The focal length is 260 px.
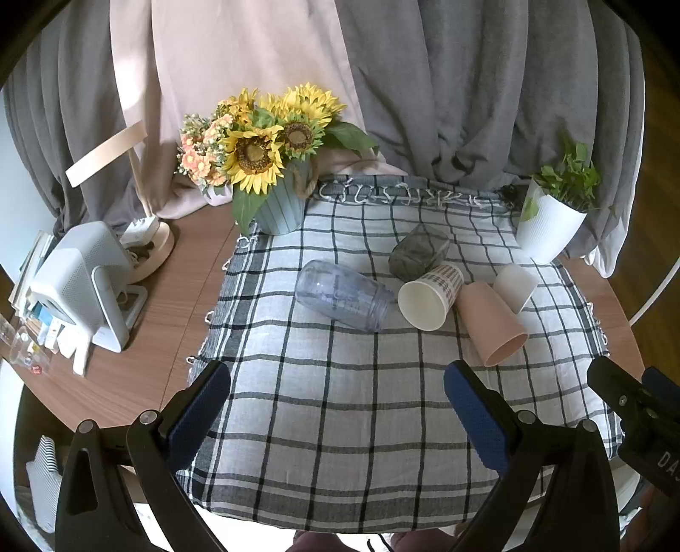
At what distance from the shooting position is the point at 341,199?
0.565m

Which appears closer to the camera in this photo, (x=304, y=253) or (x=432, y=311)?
(x=432, y=311)

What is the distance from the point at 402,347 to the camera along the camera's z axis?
1.120 ft

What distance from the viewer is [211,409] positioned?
8.3 centimetres

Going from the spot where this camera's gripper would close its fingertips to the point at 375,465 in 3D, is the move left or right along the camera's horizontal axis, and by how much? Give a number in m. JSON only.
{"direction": "right", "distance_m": 0.044}

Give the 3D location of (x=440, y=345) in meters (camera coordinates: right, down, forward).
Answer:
(0.144, 0.080, 0.339)

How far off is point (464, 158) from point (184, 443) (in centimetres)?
63.6

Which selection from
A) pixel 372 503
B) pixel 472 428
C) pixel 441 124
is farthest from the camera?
pixel 441 124

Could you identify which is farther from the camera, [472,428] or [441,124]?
[441,124]

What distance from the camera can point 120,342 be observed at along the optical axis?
1.036 feet

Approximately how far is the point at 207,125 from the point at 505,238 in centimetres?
60.7

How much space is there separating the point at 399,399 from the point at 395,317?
0.122 metres

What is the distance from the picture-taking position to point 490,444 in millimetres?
62

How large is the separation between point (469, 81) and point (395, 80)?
0.163m

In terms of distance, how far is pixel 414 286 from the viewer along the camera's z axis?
0.329 meters

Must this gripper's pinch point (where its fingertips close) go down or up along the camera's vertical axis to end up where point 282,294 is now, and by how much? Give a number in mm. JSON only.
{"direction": "up", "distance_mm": 25}

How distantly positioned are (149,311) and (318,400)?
35.0 centimetres

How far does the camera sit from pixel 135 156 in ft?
1.394

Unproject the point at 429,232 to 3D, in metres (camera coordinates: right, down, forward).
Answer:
(0.173, -0.104, 0.460)

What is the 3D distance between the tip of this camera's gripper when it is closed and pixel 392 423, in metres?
0.203

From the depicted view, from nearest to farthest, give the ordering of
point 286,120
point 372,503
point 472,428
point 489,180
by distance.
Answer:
1. point 472,428
2. point 372,503
3. point 286,120
4. point 489,180

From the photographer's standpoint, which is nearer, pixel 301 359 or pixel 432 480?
pixel 432 480

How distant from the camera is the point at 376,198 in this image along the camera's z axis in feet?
1.836

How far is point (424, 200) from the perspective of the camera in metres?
0.552

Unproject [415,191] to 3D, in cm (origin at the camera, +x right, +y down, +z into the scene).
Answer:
(17.7, -21.9, 54.5)

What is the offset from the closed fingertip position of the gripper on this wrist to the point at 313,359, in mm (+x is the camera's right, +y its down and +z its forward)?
(-31, 58, 203)

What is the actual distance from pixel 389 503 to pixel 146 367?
39.3 cm
